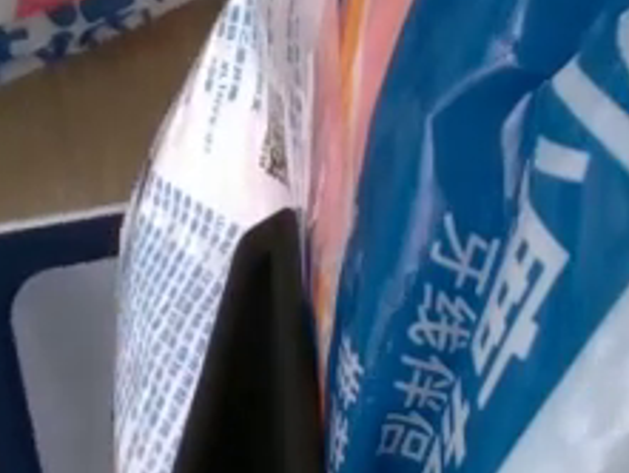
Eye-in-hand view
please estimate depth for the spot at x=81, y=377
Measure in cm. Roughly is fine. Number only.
21
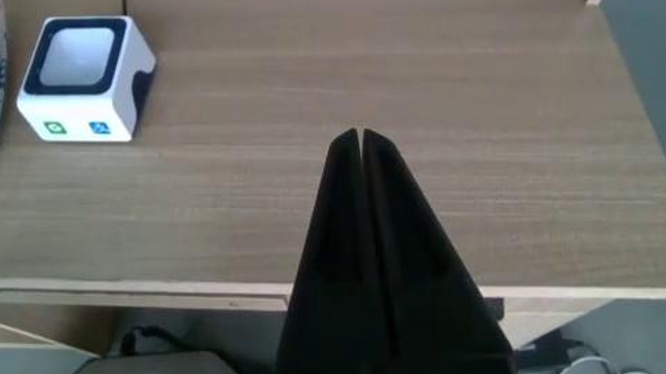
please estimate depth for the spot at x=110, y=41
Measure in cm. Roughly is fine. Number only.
42
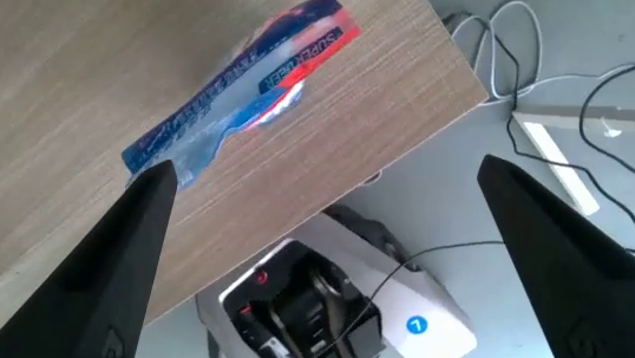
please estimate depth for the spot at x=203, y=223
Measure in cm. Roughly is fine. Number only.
36
